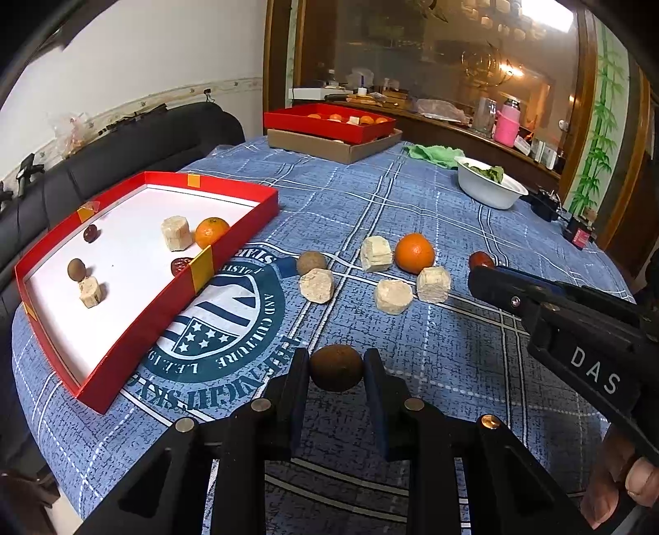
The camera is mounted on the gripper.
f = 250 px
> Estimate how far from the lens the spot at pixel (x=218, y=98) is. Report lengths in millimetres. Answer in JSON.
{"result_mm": 1042}
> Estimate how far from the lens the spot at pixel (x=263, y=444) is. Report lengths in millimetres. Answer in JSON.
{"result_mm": 66}
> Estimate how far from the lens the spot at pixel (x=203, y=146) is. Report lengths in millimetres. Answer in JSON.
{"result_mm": 969}
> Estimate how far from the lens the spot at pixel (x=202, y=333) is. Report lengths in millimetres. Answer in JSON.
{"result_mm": 154}
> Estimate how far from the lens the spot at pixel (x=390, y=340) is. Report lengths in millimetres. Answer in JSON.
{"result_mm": 163}
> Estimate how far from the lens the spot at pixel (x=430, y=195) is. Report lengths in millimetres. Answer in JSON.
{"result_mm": 343}
